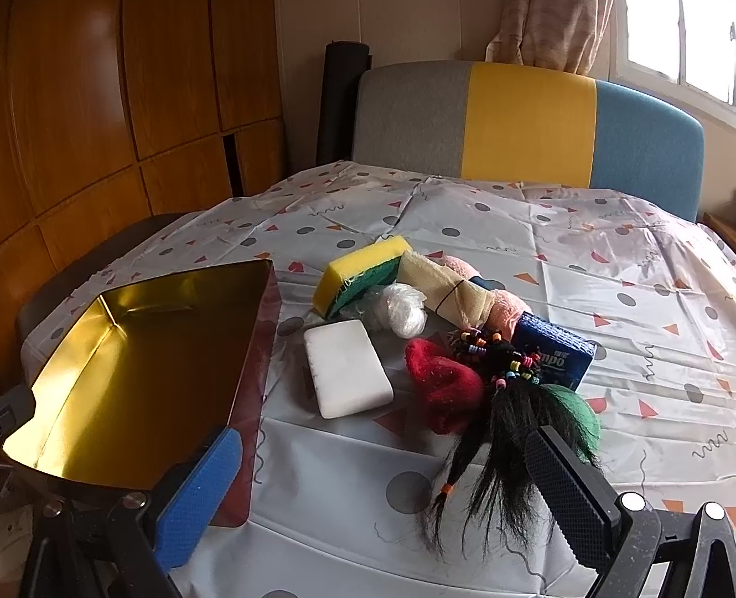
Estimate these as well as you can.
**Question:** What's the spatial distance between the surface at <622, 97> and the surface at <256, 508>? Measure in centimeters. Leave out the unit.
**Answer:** 114.9

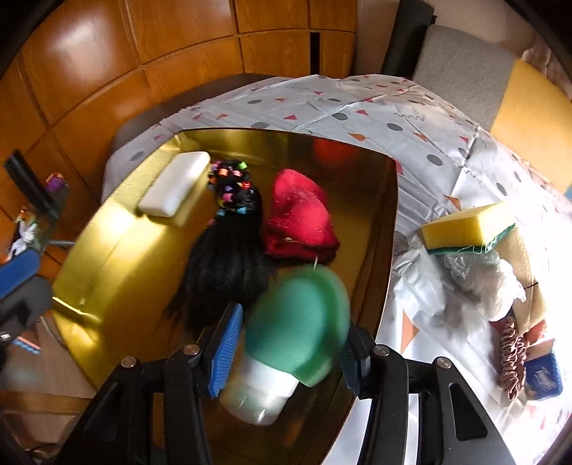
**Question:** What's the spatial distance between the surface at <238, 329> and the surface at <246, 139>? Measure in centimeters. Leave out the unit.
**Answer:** 21.5

